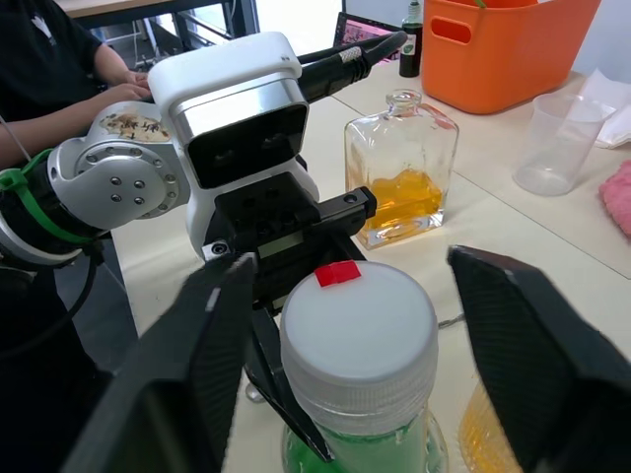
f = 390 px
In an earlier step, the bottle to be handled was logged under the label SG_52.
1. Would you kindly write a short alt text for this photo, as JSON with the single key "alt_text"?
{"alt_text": "A robot arm and gripper near a bottle with a white lid on a light tabletop"}
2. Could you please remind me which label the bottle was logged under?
The bottle was logged under the label SG_52.
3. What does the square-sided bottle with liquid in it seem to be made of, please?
It seems to be made of clear glass.
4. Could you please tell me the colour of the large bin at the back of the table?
Bright orange
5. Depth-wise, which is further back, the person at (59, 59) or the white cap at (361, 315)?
person
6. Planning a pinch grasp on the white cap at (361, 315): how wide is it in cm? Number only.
3.6
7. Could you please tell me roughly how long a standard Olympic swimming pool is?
50 metres
